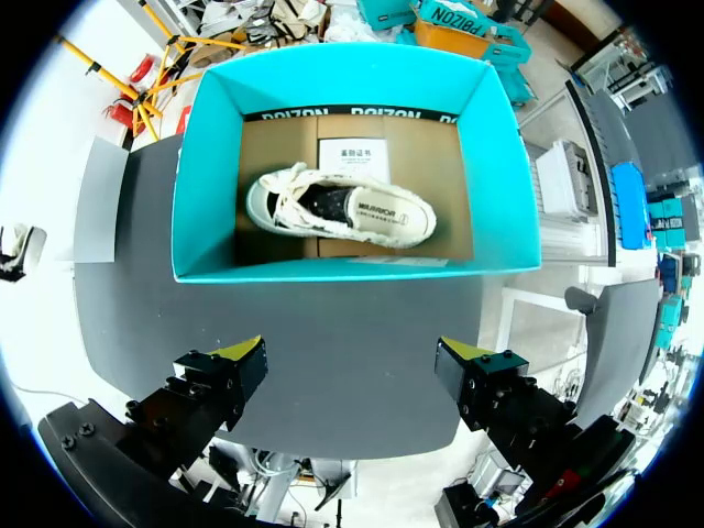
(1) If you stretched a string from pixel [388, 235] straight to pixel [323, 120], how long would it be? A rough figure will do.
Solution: 228mm
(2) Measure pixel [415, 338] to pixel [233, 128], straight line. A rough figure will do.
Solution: 457mm
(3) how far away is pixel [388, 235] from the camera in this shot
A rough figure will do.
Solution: 308mm
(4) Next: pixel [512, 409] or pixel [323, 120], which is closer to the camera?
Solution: pixel [512, 409]
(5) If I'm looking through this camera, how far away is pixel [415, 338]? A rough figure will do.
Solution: 351mm
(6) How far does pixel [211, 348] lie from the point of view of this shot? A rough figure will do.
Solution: 347mm
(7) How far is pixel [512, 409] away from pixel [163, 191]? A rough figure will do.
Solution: 563mm
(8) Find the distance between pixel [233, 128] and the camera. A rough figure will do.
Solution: 301mm
